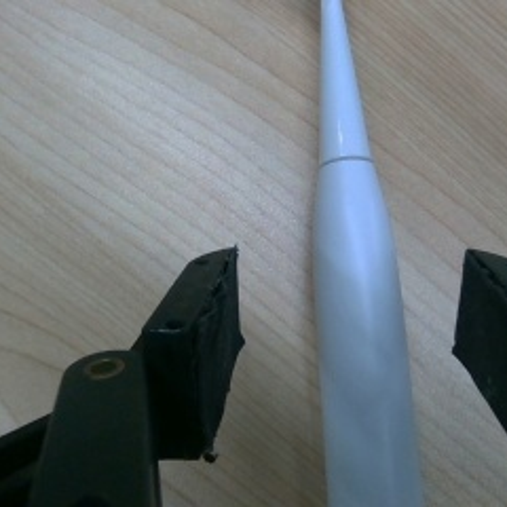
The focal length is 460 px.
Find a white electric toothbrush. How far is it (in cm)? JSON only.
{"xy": [353, 317], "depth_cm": 12.0}
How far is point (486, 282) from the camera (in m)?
0.09
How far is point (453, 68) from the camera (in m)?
0.16
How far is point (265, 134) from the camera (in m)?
0.15
